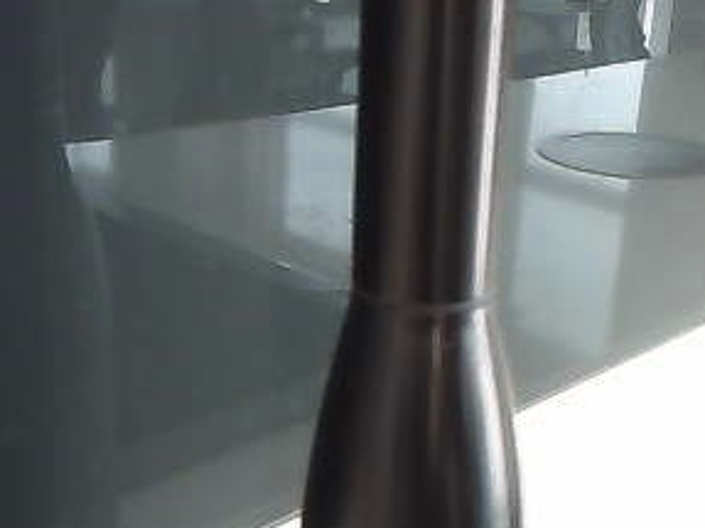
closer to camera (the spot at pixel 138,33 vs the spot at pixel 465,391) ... spot at pixel 465,391
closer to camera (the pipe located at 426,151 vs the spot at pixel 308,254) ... pipe located at 426,151
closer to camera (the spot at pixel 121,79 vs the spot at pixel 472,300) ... spot at pixel 472,300
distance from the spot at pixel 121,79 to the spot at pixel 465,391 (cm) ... 10.3
